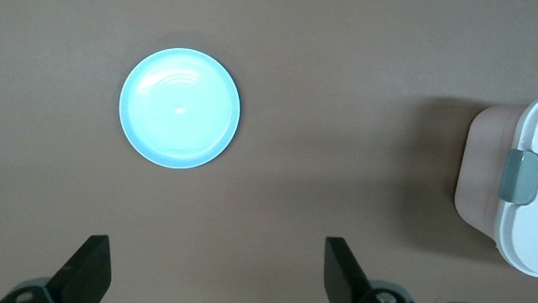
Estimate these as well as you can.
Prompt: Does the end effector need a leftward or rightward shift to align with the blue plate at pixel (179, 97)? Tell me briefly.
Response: Confirmed: left.

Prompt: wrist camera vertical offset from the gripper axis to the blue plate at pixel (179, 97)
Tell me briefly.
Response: Jog 61mm up.

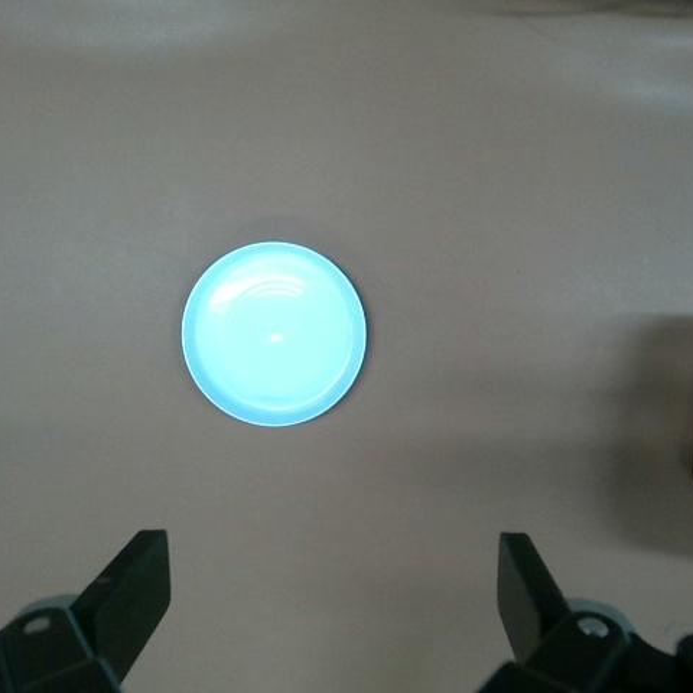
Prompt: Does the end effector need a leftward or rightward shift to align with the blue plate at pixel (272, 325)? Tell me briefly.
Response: Confirmed: left.

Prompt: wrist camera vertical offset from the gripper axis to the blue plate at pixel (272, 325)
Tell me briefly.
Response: Jog 54mm up.

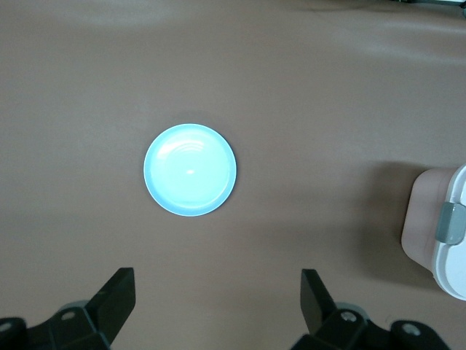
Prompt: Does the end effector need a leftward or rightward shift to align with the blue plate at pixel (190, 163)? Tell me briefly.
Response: Confirmed: left.

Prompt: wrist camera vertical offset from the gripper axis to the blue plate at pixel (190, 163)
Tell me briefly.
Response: Jog 55mm up.

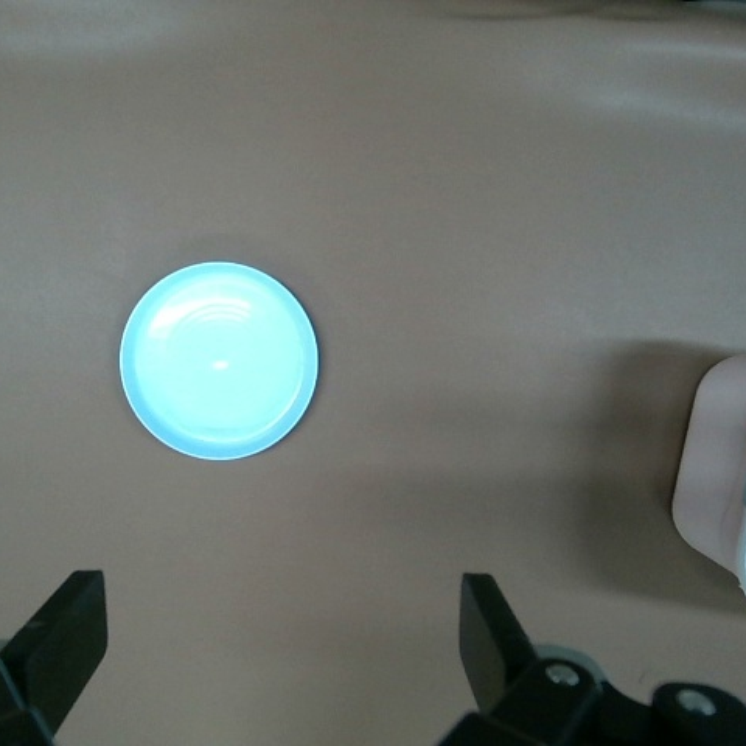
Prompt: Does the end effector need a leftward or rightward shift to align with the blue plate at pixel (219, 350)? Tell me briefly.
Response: Confirmed: left.

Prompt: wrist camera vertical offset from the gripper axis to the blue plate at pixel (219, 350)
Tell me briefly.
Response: Jog 54mm up.

